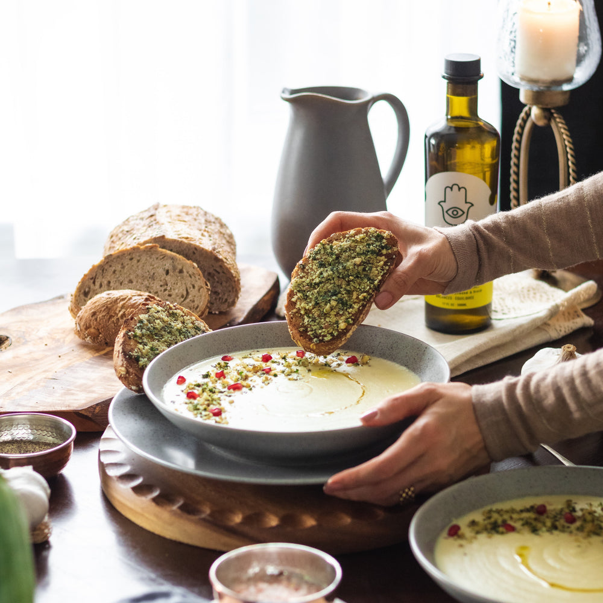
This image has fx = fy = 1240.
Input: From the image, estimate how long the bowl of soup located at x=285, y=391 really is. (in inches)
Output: 9.5in.
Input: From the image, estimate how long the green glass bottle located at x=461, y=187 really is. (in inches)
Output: 10.3in.
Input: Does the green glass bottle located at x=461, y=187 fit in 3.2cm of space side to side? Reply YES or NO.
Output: NO.
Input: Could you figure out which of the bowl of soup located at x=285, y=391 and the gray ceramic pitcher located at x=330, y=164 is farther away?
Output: The gray ceramic pitcher.
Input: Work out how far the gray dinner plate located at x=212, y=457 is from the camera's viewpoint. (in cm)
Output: 92.4cm.
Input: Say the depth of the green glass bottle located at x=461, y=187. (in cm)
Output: 116.7cm.
